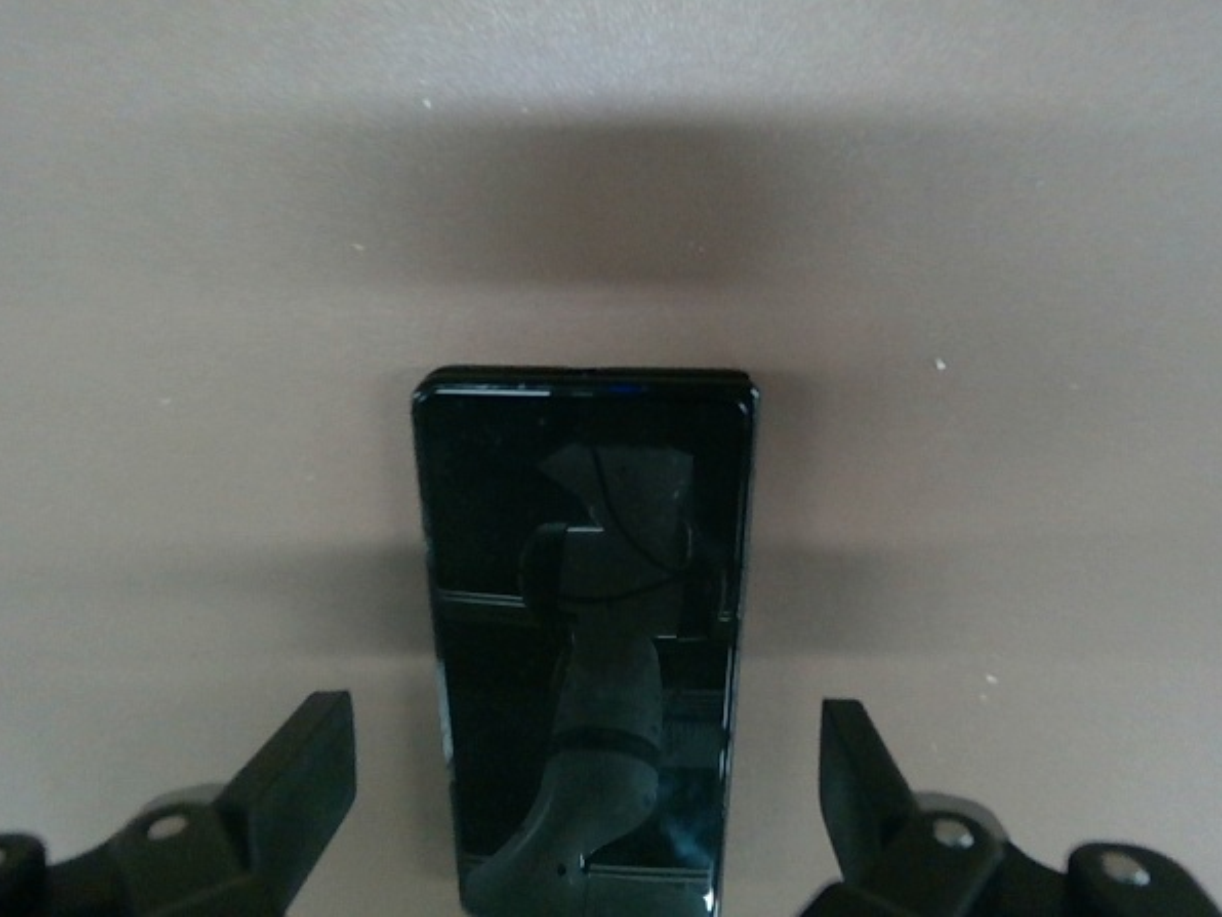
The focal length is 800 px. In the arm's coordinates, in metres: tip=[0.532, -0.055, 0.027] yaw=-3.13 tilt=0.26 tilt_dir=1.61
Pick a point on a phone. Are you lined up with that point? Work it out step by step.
Phone: pixel (589, 491)
Going straight down, the gripper lands at: (598, 658)
Error right in the picture ≈ -0.002 m
Error up in the picture ≈ 0.042 m
Picture right, in the arm's axes = (cos(yaw), sin(yaw)) = (cos(-3.13), sin(-3.13)) = (-1.000, -0.012)
Picture up, in the arm's axes = (-sin(yaw), cos(yaw)) = (0.012, -1.000)
Move = error right * picture right + error up * picture up = -0.002 * (-1.000, -0.012) + 0.042 * (0.012, -1.000) = (0.003, -0.042) m
New position = tip + move = (0.532, -0.055) + (0.003, -0.042) = (0.535, -0.097) m
Length of the move = sqrt(0.003^2 + (-0.042)^2) = 0.042 m
Lined up (within 0.02 m)? 0.042 >= 0.02, so no
